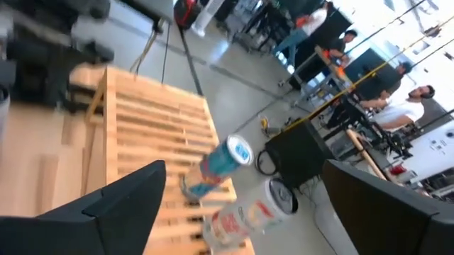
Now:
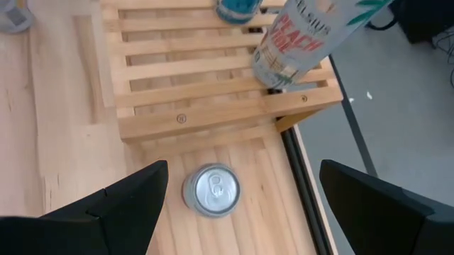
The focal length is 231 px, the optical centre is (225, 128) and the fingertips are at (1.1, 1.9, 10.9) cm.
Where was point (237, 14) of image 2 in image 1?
[196, 195]
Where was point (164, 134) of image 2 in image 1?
out of view
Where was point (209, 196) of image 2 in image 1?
out of view
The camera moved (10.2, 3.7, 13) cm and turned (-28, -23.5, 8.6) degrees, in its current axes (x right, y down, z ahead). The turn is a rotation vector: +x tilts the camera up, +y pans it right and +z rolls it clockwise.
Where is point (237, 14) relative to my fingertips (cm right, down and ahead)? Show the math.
In image 1: (196, 195)
Lens distortion: small
With the camera's turn undone = (196, 195) rotated by (28, 23.5, -8.6) degrees = (296, 75)
Parallax in y = 75 - 14 = 61 px
Pixels from centre = 75 - 128 = -53 px
Depth = (focal length × move down - pixels from centre × move ahead) / parallax = (231 × 3.7 - (-53) × 13) / 61 = (854.7 - (-689)) / 61 = 1543.7 / 61 = 25.3 cm
Right of the camera = (x - centre x) × depth / focal length = (237 - 225) × 25.3 / 231 = 1.3 cm
Down from the camera = (y - centre y) × depth / focal length = (14 - 128) × 25.3 / 231 = -12.5 cm
Offset = (right, down, depth) - fingertips = (1.3, -12.5, 25.3) - (1.1, 1.9, 10.9) = (0.2, -14.4, 14.4) cm
Would the fingertips close on that exact spot? no
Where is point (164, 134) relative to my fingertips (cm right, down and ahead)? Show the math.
In image 1: out of view, so can't triangulate
Estimated depth ≈ 22.2 cm
Right of the camera = (x - centre x) × depth / focal length = (164 - 225) × 22.2 / 231 = -5.9 cm
Down from the camera = (y - centre y) × depth / focal length = (134 - 128) × 22.2 / 231 = 0.6 cm
Offset = (right, down, depth) - fingertips = (-5.9, 0.6, 22.2) - (1.1, 1.9, 10.9) = (-7.0, -1.3, 11.3) cm
Would the fingertips close on that exact spot? no
